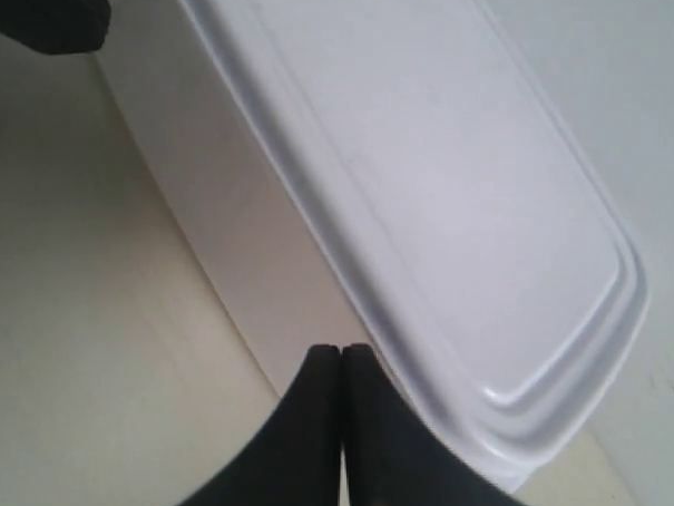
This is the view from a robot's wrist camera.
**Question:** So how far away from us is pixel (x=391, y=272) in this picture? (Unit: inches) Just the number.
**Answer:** 5.6

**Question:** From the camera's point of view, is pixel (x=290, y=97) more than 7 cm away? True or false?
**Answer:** True

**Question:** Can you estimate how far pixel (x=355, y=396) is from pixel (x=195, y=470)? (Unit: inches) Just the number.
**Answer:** 3.4

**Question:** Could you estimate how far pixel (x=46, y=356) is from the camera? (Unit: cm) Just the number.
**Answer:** 14.8

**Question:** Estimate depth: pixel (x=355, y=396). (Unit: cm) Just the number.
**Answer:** 9.3

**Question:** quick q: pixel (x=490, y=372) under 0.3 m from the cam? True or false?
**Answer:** True

